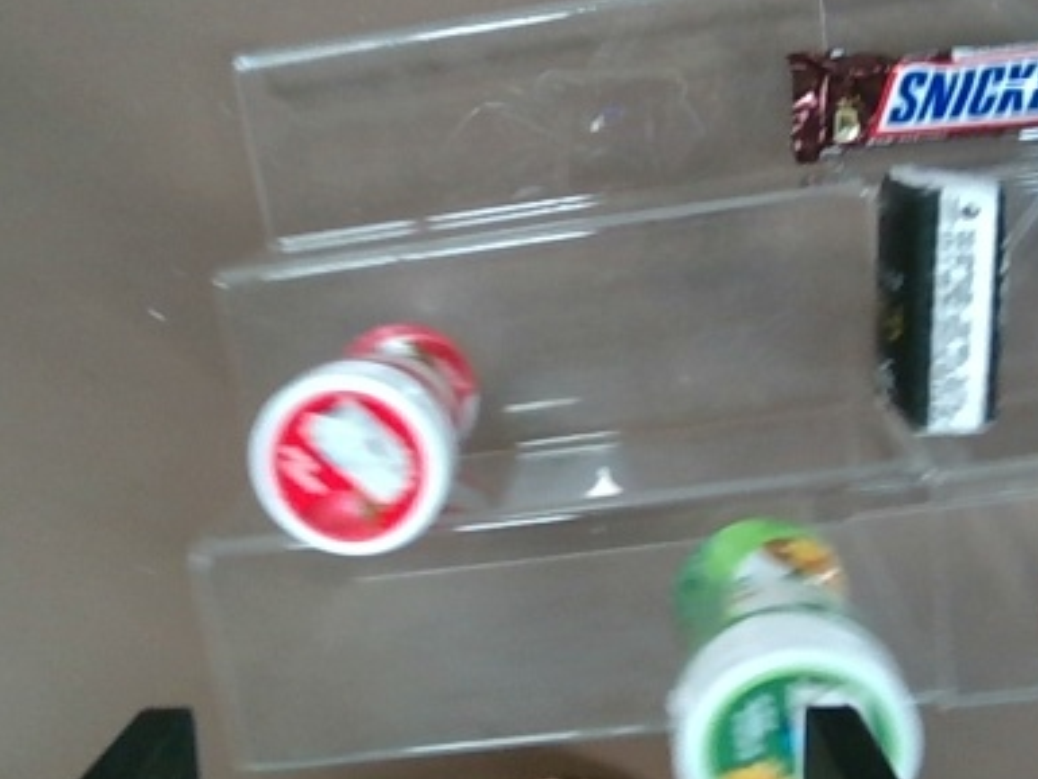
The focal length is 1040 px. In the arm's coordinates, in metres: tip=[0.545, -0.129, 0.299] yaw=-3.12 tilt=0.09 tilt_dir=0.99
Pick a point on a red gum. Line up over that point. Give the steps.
Red gum: pixel (357, 446)
Where the gripper would land: (586, 340)
Offset right in the picture: about -0.058 m
Offset up in the picture: about 0.002 m
Picture right, in the arm's axes = (cos(yaw), sin(yaw)) = (cos(-3.12), sin(-3.12)) = (-1.000, -0.022)
Picture up, in the arm's axes = (-sin(yaw), cos(yaw)) = (0.022, -1.000)
Move = offset right * picture right + offset up * picture up = -0.058 * (-1.000, -0.022) + 0.002 * (0.022, -1.000) = (0.058, -0.001) m
New position = tip + move = (0.545, -0.129) + (0.058, -0.001) = (0.603, -0.130) m
Distance to move = sqrt(0.058^2 + (-0.001)^2) = 0.058 m
Lined up already (within 0.02 m)? 0.058 >= 0.02, so no
